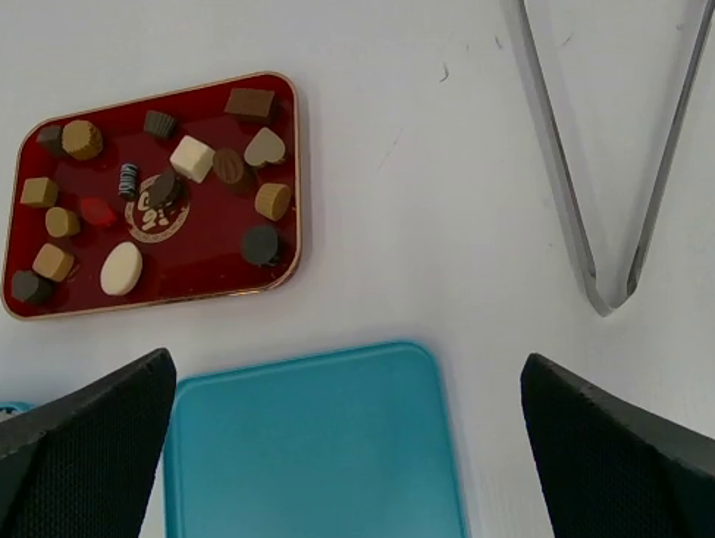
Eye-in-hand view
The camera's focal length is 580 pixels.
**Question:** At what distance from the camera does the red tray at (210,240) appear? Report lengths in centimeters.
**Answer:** about 41.2 centimetres

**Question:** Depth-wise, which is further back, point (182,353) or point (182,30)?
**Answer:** point (182,30)

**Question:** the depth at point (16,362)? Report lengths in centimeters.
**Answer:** about 42.5 centimetres

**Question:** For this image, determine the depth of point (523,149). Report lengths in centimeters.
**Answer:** about 37.6 centimetres

